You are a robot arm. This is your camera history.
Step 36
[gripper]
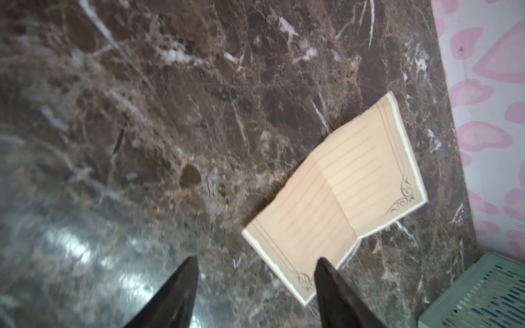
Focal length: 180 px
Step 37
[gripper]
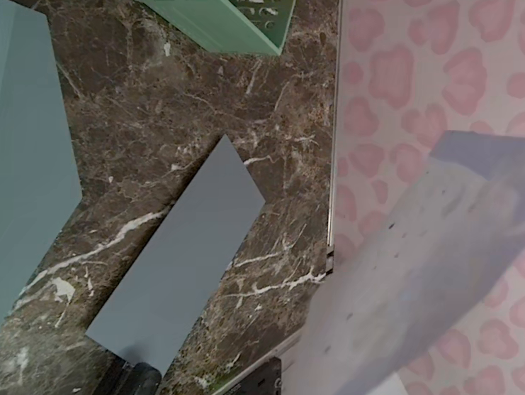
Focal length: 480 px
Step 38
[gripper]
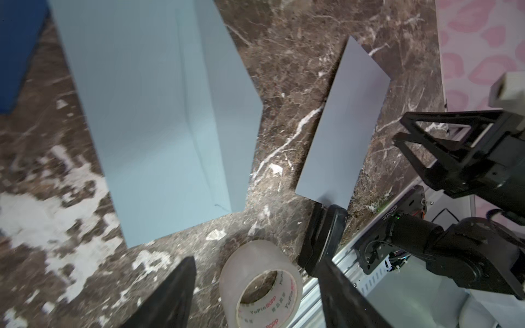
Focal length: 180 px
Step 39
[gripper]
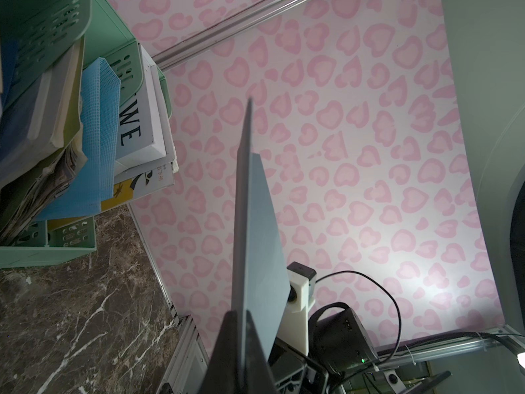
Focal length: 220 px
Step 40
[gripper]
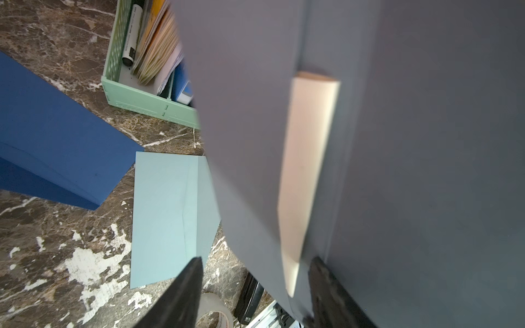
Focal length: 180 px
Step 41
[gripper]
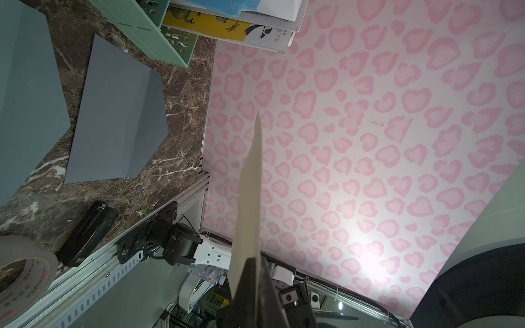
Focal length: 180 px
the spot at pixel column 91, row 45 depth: 10.6 in
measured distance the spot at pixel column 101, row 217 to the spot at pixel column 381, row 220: 32.1 in
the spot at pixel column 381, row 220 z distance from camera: 26.3 in
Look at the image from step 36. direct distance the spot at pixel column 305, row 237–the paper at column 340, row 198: 2.1 in
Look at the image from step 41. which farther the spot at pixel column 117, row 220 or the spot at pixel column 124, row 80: the spot at pixel column 117, row 220
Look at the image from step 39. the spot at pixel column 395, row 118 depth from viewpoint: 25.5 in
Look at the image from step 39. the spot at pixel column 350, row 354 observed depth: 2.9 in
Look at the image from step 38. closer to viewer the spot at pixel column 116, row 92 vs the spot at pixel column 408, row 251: the spot at pixel column 116, row 92
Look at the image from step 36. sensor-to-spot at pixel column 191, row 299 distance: 3.0 in
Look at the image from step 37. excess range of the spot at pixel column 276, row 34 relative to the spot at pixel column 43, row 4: 2.5 in
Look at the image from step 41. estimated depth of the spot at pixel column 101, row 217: 13.1 in
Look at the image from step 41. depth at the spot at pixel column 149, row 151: 16.9 in
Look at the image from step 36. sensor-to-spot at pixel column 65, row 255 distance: 4.5 in
